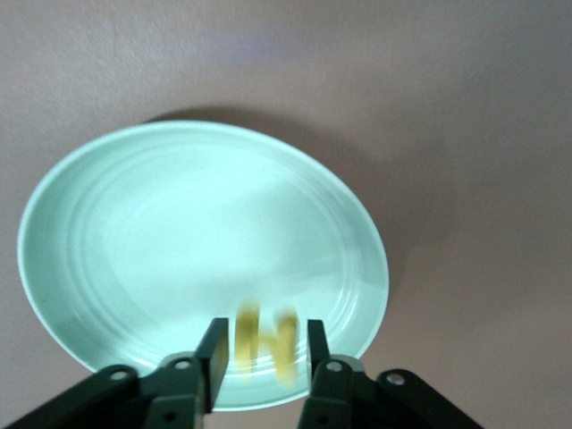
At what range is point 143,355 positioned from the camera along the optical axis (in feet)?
0.781

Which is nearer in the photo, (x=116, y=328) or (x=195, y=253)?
(x=195, y=253)

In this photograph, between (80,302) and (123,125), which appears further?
(80,302)

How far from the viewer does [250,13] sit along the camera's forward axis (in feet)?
0.494

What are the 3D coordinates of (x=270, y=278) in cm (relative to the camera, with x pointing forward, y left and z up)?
(21.3, 1.1, -3.7)

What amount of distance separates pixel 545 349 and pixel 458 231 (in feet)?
0.441

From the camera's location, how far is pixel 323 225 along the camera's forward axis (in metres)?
0.195

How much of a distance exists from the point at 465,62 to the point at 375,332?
5.89 inches

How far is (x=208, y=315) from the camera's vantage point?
228 millimetres

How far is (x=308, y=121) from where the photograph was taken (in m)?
0.173

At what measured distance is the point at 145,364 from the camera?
0.238 m

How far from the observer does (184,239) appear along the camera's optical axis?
200 mm

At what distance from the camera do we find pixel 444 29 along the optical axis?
15.4 cm

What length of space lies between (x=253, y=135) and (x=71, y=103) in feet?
0.313

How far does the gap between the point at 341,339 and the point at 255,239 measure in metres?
0.087

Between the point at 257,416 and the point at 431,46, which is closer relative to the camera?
the point at 431,46

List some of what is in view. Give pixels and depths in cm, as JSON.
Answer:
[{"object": "mint plate", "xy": [180, 241], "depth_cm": 20.1}]

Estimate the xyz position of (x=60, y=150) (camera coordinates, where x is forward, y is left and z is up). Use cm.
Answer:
(17.9, 11.9, 3.5)
